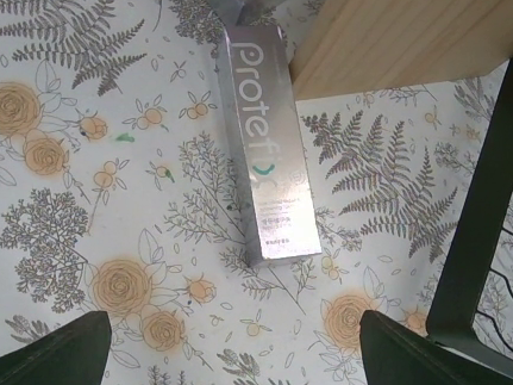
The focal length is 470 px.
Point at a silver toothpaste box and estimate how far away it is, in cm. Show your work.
Position in the image: (280, 231)
Endpoints: (246, 26), (285, 260)
Size in pixels = √((285 − 246)² + (260 − 26)²) = 237 px
Actual size ≈ 16.8 cm
Depth = focal length × actual size / size in pixels = 470 × 16.8 / 237 = 33.3 cm
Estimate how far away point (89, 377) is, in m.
0.129
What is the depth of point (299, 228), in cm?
31.6
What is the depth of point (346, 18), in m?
0.269
